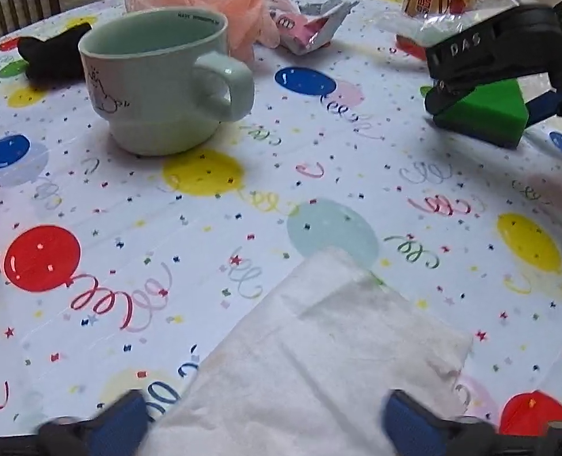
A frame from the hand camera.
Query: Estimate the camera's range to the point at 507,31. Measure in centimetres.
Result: 19.3
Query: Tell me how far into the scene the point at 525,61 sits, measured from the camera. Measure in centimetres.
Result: 20.1
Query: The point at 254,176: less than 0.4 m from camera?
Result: Yep.
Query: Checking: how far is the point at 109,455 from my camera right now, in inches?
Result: 3.7
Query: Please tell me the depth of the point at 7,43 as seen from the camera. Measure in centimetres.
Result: 43.2
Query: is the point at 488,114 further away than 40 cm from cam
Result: Nope.
